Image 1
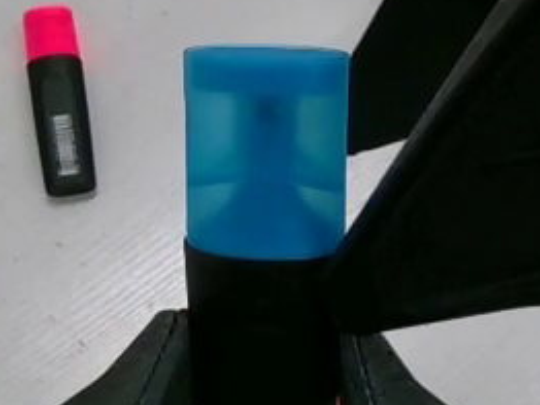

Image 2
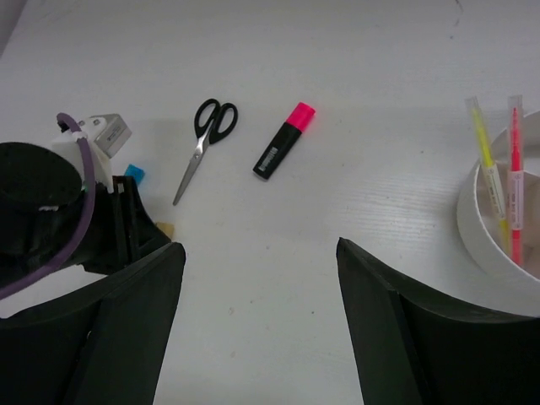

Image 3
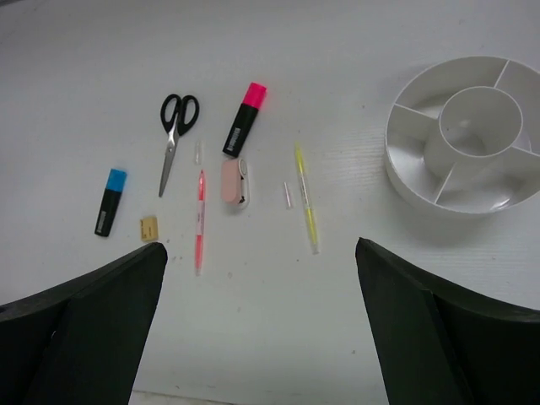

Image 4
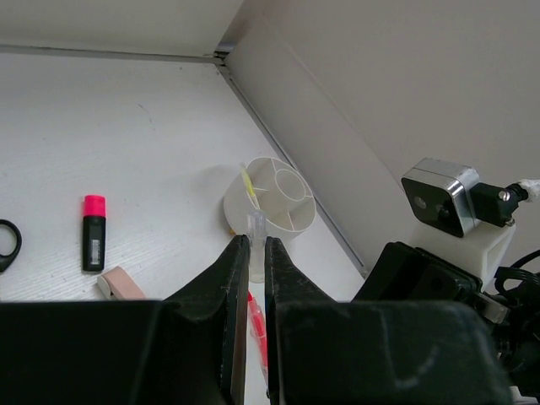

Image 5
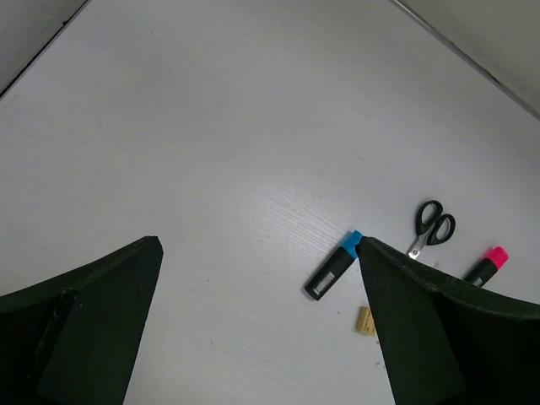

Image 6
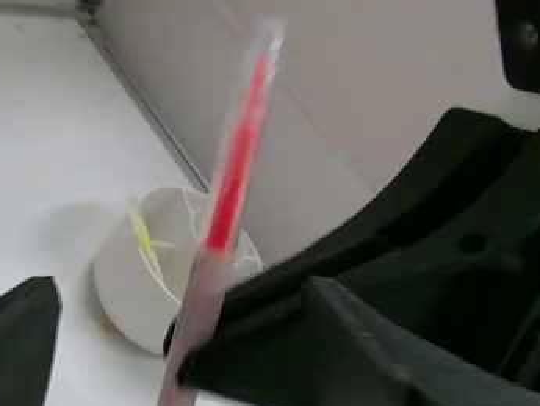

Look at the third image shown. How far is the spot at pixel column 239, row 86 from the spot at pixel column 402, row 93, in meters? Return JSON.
{"value_m": 0.246}
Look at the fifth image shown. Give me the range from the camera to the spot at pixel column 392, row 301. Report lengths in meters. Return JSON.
{"value_m": 0.109}
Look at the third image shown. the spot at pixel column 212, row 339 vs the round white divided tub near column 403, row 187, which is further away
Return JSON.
{"value": "spot at pixel column 212, row 339"}
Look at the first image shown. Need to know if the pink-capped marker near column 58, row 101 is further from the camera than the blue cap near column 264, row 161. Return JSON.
{"value": true}
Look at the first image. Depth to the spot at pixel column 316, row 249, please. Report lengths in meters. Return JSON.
{"value_m": 0.127}
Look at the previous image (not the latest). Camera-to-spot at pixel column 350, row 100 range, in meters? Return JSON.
{"value_m": 0.480}
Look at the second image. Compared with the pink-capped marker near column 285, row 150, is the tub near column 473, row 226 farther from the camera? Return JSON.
{"value": false}
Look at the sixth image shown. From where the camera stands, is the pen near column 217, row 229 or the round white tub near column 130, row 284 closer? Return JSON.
{"value": "pen"}
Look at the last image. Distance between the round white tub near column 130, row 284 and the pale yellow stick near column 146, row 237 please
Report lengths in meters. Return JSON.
{"value_m": 0.045}
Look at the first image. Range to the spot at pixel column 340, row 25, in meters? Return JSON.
{"value_m": 0.456}
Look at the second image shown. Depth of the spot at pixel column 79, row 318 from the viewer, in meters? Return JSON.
{"value_m": 0.070}
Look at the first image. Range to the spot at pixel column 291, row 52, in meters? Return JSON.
{"value_m": 0.121}
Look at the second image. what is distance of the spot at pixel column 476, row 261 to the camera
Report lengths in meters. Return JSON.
{"value_m": 0.298}
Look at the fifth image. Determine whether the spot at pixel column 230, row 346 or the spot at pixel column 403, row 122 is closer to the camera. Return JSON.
{"value": "spot at pixel column 230, row 346"}
